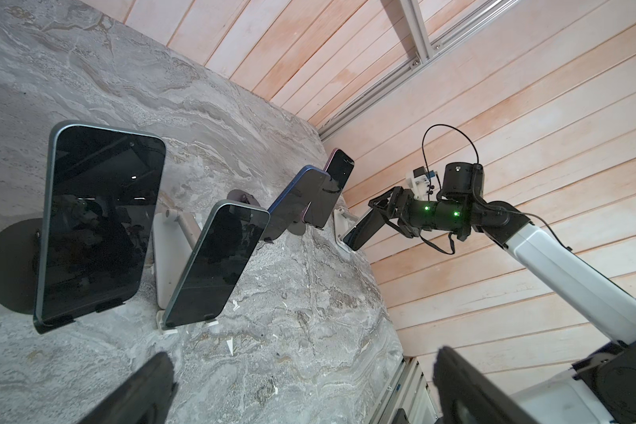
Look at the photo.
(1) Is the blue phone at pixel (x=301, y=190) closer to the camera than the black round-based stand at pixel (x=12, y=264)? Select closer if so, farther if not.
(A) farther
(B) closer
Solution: A
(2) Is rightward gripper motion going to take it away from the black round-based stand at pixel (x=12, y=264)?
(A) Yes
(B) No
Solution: A
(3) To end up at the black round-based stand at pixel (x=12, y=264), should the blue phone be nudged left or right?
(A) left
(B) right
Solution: A
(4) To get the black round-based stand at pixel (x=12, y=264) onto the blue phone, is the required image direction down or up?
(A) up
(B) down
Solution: A
